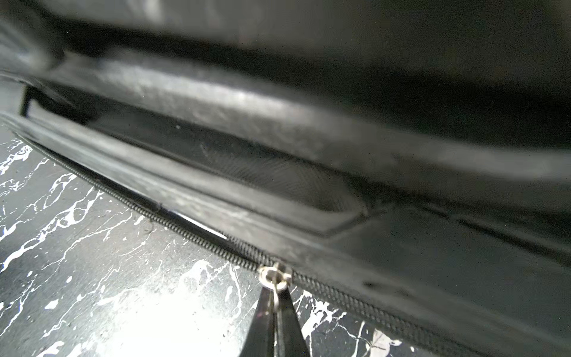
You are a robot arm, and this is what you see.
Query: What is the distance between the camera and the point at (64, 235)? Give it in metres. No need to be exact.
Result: 0.21 m.
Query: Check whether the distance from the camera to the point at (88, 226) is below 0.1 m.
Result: No.
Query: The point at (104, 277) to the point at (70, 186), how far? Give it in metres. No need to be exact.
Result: 0.12 m.
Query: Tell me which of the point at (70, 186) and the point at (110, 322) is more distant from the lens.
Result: The point at (70, 186).
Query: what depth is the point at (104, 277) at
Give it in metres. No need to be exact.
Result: 0.19 m.
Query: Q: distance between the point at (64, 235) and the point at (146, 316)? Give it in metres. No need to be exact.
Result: 0.13 m.
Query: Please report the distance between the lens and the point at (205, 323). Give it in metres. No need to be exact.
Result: 0.16 m.
